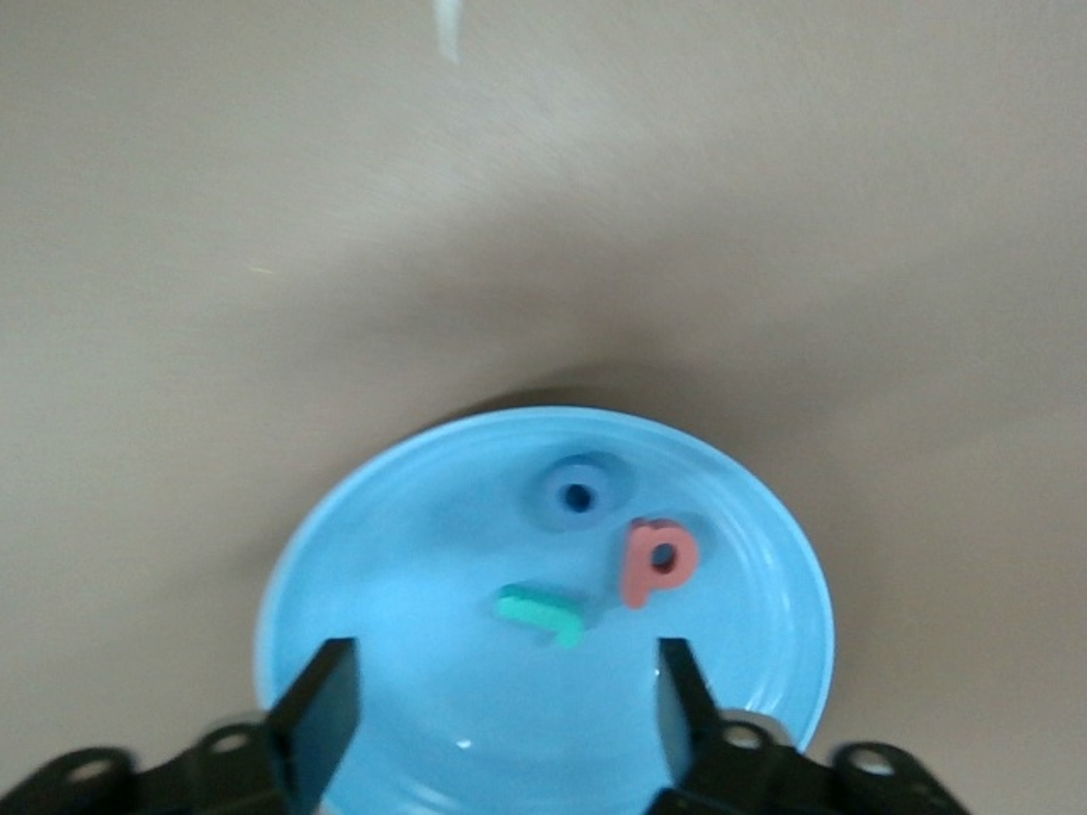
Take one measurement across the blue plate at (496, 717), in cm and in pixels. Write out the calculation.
Actual span ~ 18.9 cm
Edge pixels: (262, 611), (831, 611)
Span in the image = 831 - 262 = 569 px
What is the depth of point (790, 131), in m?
0.205
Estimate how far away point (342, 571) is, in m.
0.220
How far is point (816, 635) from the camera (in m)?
0.229
